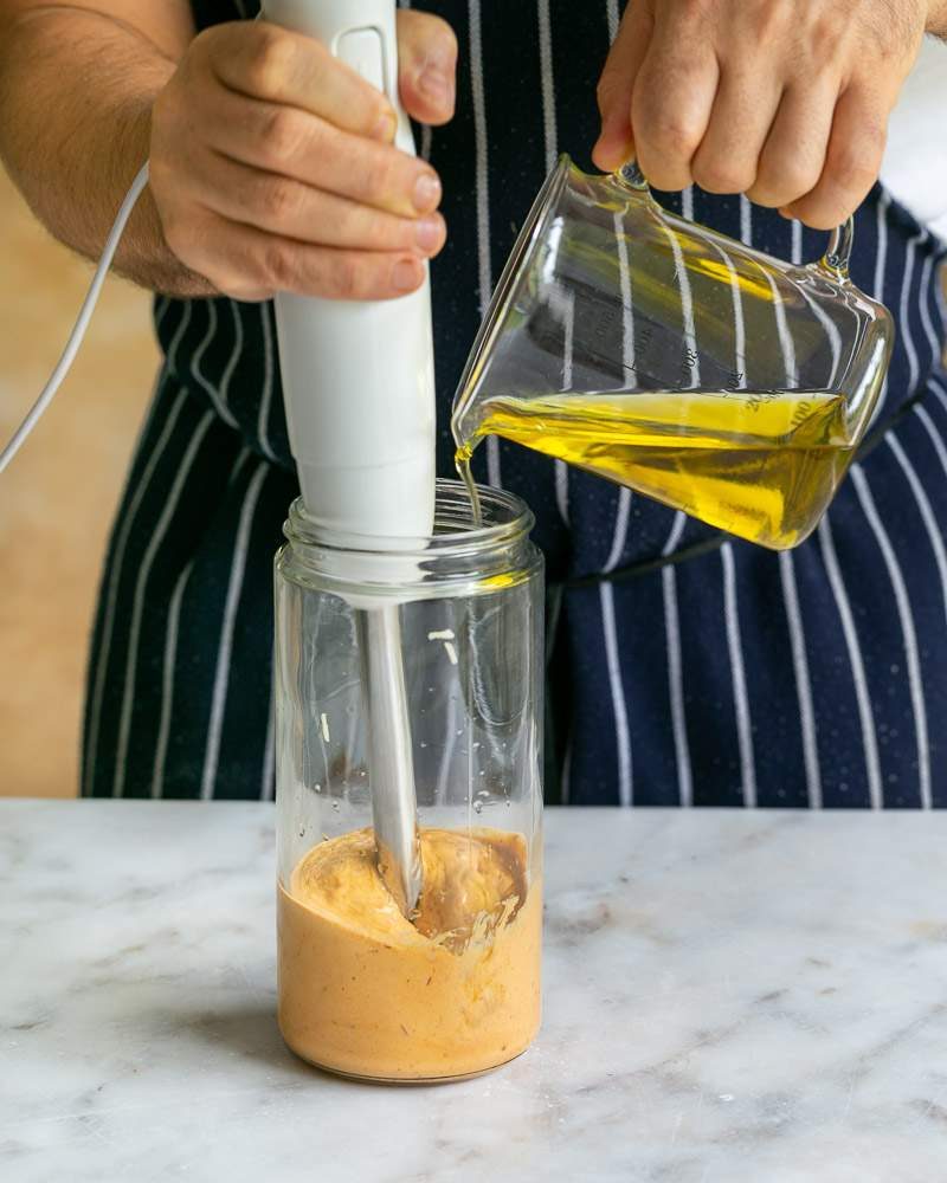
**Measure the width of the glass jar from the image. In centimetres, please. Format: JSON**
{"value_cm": 9.0}

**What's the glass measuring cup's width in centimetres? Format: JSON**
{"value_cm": 9.0}

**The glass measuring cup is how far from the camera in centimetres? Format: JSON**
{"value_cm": 87.3}

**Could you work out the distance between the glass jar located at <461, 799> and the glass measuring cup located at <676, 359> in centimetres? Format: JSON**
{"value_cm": 16.9}

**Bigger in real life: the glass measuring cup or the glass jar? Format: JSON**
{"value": "glass jar"}

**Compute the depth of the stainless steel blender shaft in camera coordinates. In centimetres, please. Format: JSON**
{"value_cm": 87.9}

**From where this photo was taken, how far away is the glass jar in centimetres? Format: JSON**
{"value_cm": 89.9}

